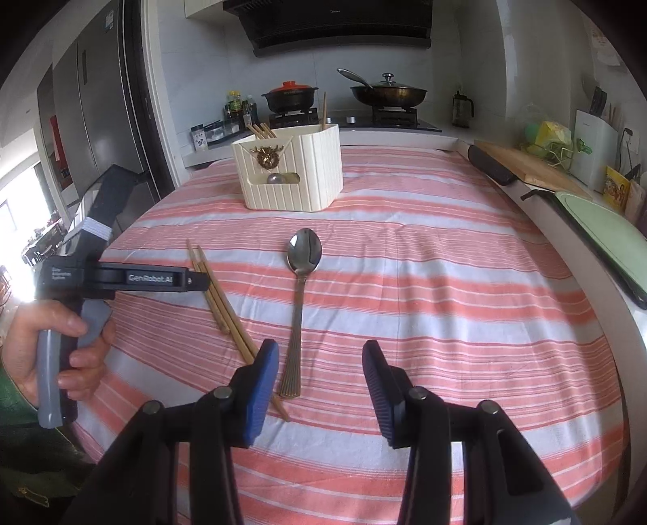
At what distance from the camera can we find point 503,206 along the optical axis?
363 millimetres

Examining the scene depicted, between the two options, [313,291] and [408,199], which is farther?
[408,199]

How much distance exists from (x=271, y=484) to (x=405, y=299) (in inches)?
7.72

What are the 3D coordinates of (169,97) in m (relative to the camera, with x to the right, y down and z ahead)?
(-0.590, -0.717, 0.641)

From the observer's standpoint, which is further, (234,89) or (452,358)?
(234,89)

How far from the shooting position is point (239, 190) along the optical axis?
1.637 feet

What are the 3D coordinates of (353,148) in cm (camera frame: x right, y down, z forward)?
(10.5, -40.3, 68.7)

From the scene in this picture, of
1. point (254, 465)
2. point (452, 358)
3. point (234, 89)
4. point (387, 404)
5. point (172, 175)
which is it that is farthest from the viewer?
point (234, 89)

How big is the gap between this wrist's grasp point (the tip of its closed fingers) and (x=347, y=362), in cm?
6.9

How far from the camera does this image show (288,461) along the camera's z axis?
0.129 m

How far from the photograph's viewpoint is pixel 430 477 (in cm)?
4.1

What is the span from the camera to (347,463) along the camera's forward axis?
12.6 centimetres

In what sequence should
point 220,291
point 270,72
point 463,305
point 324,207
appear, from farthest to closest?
point 270,72, point 324,207, point 220,291, point 463,305

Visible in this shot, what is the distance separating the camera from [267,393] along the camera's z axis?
8.8cm

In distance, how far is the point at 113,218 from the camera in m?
0.131

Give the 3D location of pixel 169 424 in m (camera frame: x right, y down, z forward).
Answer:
(-0.051, 0.049, 0.062)

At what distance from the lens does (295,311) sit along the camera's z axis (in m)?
0.233

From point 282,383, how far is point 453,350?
14.1cm

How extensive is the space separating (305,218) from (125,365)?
0.315m

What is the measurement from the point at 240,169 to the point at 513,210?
0.500 m

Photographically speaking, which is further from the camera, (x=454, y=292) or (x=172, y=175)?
(x=172, y=175)

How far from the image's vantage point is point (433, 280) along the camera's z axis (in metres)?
0.244

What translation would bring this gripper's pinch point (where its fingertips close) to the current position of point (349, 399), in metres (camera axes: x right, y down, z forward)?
(0.021, 0.050, 0.034)

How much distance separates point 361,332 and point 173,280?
160mm

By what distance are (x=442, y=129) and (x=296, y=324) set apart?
0.976 m

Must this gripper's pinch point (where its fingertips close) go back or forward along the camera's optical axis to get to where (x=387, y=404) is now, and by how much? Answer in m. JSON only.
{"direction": "back", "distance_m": 0.056}

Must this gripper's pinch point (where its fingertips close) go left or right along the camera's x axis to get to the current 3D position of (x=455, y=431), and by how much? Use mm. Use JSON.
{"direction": "right", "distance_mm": 45}
